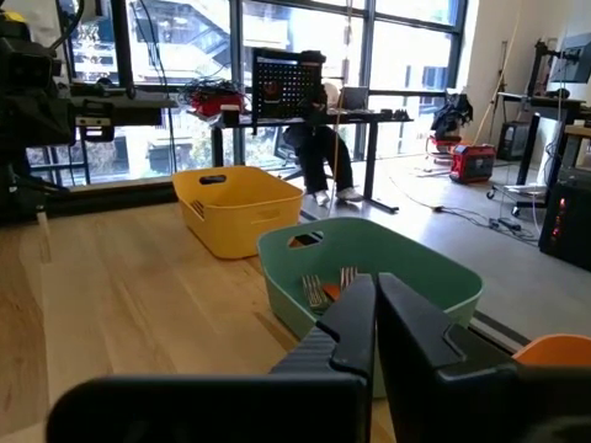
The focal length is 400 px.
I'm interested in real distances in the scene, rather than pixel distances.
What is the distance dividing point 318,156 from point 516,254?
5.744 ft

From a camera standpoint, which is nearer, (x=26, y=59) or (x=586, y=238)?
(x=26, y=59)

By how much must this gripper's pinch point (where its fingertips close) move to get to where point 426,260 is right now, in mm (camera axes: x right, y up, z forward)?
(111, -20, 286)

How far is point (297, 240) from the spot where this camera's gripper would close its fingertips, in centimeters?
35.2

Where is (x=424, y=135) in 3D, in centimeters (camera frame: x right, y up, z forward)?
(163.6, 108.7, 493.7)

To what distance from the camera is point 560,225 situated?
8.117ft

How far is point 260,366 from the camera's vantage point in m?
0.35

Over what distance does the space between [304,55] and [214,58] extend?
1.49 m

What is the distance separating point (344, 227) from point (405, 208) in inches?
119.94

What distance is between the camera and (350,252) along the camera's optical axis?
18.68 inches

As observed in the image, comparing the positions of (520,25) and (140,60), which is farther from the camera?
(520,25)

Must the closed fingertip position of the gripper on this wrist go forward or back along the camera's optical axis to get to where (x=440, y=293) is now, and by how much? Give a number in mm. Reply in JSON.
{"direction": "forward", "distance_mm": 272}

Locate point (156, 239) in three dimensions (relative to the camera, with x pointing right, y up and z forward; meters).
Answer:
(-0.199, -0.026, 0.605)

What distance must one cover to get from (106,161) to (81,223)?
2.93 meters

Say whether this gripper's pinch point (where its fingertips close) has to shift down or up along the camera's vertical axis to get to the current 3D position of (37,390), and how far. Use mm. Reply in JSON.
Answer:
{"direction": "down", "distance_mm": 112}

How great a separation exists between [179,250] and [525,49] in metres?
5.99

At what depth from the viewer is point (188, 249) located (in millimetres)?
574

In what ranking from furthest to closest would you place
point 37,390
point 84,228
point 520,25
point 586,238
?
point 520,25, point 586,238, point 84,228, point 37,390

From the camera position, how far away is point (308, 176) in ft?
11.63

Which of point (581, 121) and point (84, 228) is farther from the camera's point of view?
point (581, 121)

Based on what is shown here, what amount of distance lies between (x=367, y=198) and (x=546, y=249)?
1.48 metres

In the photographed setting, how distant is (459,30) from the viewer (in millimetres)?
4900

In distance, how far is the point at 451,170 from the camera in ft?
13.87

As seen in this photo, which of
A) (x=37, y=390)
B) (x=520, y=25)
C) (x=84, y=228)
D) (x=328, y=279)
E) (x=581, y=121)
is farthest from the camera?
(x=520, y=25)

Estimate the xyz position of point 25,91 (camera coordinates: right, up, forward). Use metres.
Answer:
(-0.322, 0.156, 0.512)

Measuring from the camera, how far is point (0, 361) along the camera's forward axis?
360mm

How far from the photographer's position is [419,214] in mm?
3216
